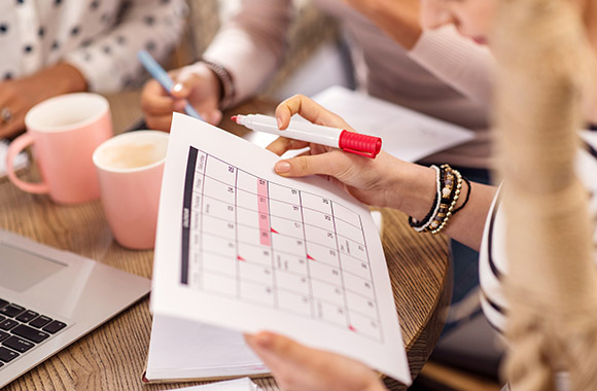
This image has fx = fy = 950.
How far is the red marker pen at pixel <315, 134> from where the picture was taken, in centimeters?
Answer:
81.1 cm.
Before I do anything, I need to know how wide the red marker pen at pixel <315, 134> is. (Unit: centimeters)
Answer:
1.5 cm.
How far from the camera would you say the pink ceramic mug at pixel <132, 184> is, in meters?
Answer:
0.833 m.
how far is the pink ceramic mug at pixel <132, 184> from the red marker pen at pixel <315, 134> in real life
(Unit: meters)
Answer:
0.168 m.
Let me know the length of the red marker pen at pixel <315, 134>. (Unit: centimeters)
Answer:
13.0 cm.
